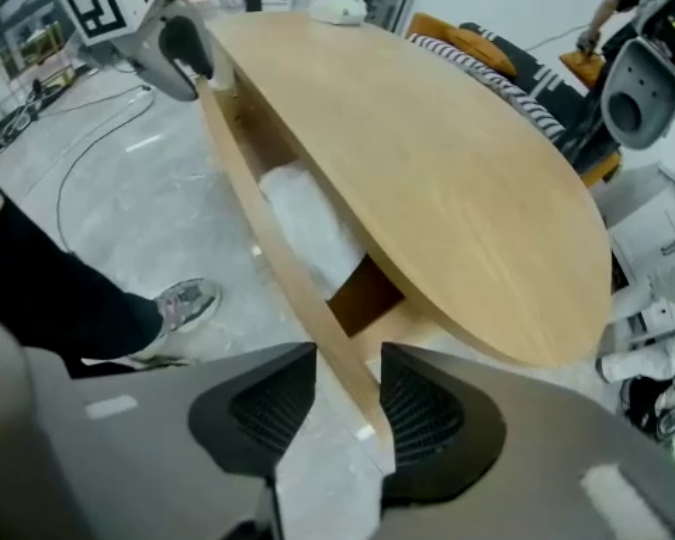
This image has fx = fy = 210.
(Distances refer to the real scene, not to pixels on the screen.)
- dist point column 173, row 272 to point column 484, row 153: 678 mm
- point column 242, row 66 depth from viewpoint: 161 mm
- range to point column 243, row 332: 480 mm
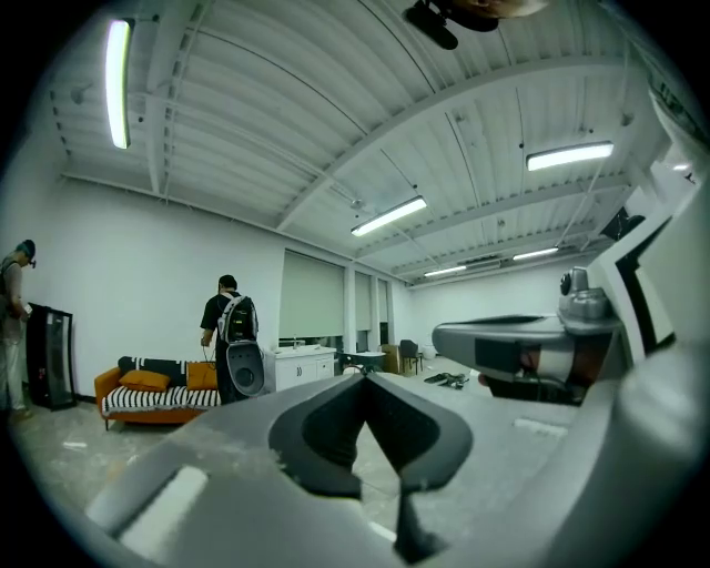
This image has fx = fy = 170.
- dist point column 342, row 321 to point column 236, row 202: 2897 mm
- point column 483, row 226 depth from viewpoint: 2565 mm
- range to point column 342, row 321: 3558 mm
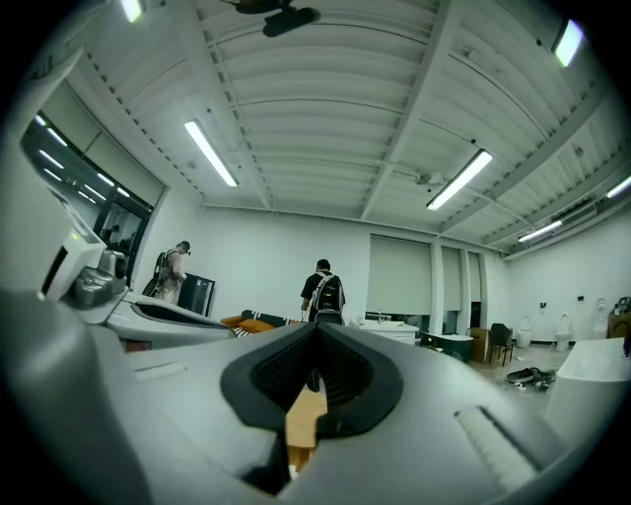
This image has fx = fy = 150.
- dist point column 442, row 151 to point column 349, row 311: 2697 mm
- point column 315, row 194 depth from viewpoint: 2597 mm
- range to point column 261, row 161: 1951 mm
